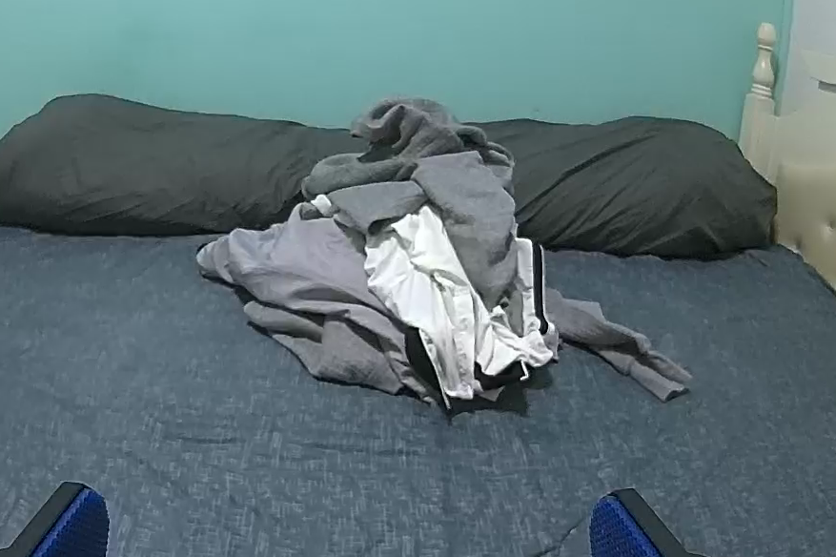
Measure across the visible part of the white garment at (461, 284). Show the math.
Real size ≈ 26.9 cm
Opposite edges: (414, 211), (523, 378)
Size in pixels = √((523 - 414)² + (378 - 211)²) = 199 px
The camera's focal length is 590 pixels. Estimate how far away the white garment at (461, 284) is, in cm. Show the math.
Depth = focal length · real size / size in pixels = 590 · 26.9 / 199 = 79.8 cm
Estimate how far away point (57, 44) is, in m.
1.256
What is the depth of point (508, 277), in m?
0.781
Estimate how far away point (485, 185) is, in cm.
82.8
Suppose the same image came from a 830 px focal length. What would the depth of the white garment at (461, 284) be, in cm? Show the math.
Depth = focal length · real size / size in pixels = 830 · 26.9 / 199 = 112.2 cm
